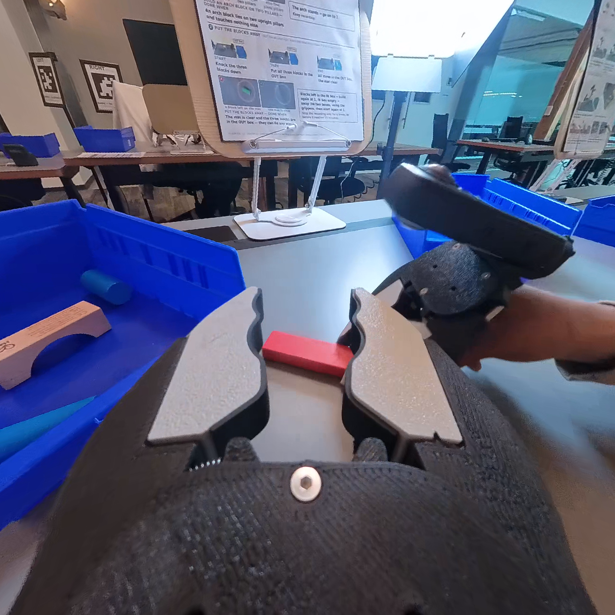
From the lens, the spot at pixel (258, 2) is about 0.387 metres away.
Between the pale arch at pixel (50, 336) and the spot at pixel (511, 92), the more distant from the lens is the spot at pixel (511, 92).
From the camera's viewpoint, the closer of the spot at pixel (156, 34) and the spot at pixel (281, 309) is the spot at pixel (281, 309).
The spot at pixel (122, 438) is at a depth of 0.061 metres.
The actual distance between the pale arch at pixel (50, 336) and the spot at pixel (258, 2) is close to 0.532 metres.
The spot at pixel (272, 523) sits 0.045 metres from the camera.
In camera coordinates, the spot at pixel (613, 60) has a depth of 0.812 metres.
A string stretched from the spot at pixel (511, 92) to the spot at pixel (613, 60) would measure 5.475 metres.
